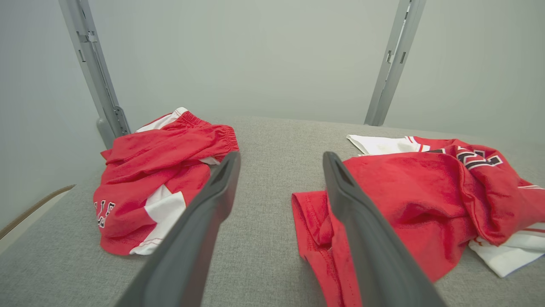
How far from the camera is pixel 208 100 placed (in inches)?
30.24

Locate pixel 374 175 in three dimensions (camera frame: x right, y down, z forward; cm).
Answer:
(11.2, 3.0, 22.7)

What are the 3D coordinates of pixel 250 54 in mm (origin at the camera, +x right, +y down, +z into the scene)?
(-71, -304, 677)

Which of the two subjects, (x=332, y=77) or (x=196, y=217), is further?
(x=332, y=77)

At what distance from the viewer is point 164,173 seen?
9.97 inches

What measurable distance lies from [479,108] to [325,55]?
604 mm

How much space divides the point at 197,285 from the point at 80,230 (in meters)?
0.249

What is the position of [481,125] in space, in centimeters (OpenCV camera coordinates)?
(78.9, -8.4, 75.1)

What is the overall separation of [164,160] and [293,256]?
18.8 cm

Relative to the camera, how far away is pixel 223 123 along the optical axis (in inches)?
17.63

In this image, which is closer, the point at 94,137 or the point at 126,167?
the point at 126,167

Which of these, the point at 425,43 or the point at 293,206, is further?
the point at 425,43

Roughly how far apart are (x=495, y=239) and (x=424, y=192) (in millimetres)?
68

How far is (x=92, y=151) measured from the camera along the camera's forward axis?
65.0cm

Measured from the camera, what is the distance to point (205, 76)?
0.723m

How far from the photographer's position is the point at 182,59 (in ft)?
2.279

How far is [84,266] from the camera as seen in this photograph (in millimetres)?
187

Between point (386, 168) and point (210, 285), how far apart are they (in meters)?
0.212

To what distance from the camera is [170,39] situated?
664 millimetres

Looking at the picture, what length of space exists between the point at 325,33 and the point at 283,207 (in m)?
0.591

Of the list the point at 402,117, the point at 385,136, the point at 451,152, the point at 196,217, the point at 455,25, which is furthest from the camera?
the point at 402,117

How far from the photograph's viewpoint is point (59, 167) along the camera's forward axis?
21.35 inches

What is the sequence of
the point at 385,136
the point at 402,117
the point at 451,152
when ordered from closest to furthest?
1. the point at 451,152
2. the point at 385,136
3. the point at 402,117
